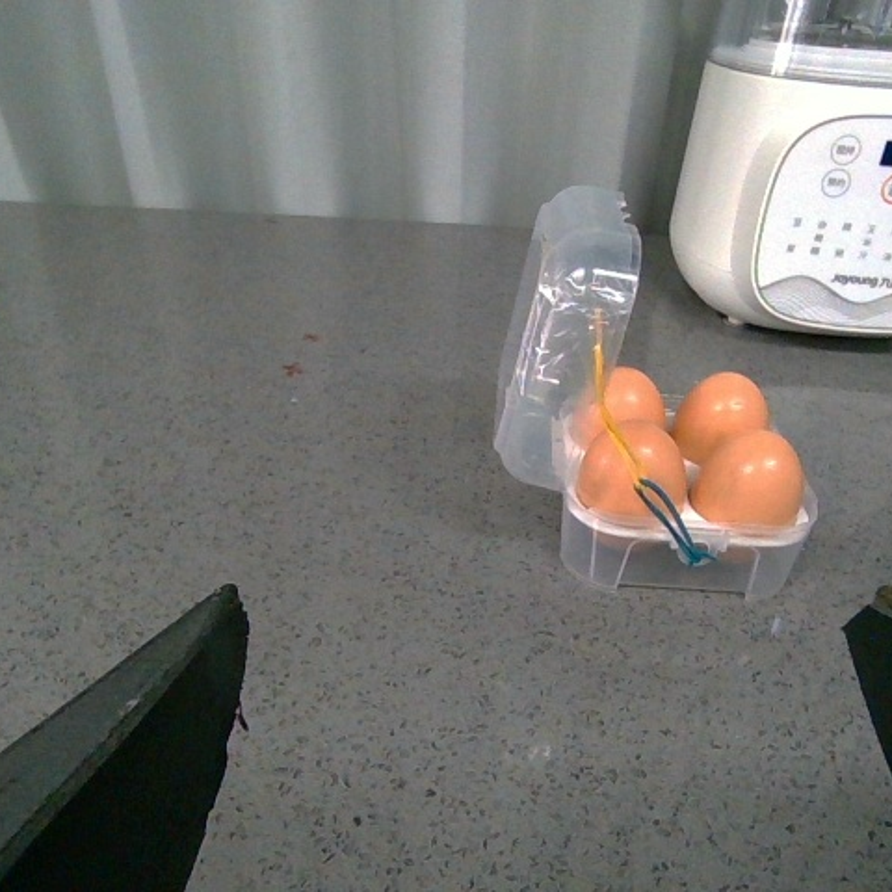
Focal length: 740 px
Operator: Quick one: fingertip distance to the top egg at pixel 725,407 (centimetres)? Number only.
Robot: 23.9
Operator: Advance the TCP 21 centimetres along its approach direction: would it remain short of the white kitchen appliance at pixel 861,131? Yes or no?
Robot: Yes.
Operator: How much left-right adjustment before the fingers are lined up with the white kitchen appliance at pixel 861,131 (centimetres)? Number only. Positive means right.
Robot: 21.1
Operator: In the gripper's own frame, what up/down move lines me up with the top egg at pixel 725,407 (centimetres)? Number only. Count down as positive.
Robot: 7.1
